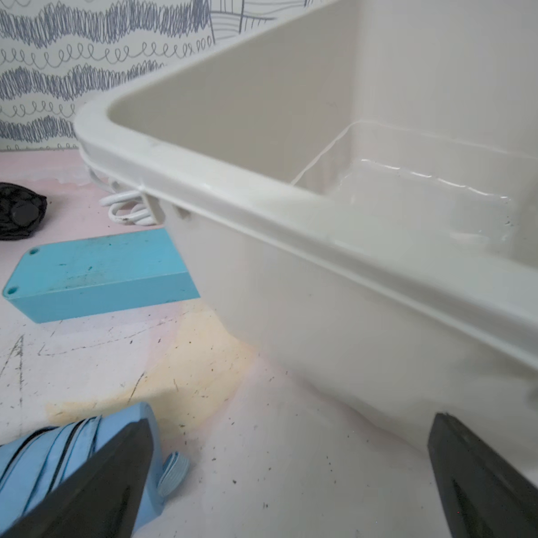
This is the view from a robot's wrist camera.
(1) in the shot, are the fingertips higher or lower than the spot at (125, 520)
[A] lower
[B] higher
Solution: B
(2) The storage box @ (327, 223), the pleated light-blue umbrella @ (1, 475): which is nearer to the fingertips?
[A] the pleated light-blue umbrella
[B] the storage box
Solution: B
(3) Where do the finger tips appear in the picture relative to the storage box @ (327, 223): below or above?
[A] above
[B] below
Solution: B
